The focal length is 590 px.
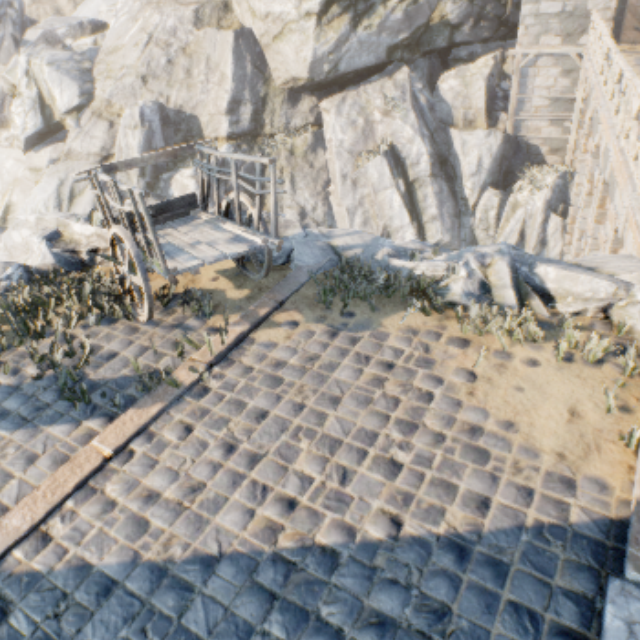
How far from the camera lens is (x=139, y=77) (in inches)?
1052

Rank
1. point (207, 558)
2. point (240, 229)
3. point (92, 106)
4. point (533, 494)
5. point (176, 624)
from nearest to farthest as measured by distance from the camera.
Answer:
point (176, 624), point (207, 558), point (533, 494), point (240, 229), point (92, 106)

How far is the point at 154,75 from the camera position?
87.4ft

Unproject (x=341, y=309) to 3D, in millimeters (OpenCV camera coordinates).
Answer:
(211, -146, 6956)

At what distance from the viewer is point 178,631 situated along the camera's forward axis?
3.90m

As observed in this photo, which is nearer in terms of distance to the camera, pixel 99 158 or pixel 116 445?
pixel 116 445

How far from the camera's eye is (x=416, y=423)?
18.1 feet

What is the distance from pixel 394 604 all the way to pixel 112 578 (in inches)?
76.3

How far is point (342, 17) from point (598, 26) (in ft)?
32.0

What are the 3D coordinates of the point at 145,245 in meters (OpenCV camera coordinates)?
(-1.91, -0.82, 6.13)

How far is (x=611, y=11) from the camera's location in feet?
68.6

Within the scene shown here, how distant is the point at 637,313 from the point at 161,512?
515 cm

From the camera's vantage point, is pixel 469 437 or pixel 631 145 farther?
pixel 631 145

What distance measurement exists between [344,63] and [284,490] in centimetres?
2238

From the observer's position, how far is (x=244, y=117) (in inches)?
1001

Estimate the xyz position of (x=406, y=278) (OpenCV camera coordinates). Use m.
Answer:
(1.04, -0.54, 7.44)

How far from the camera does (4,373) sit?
6090 millimetres

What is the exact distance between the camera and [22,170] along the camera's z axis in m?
27.3

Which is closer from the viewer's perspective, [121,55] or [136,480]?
[136,480]

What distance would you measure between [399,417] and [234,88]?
2326cm

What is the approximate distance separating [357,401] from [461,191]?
20069 mm

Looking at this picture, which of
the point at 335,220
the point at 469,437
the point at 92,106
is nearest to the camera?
the point at 469,437

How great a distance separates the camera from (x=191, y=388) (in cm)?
592
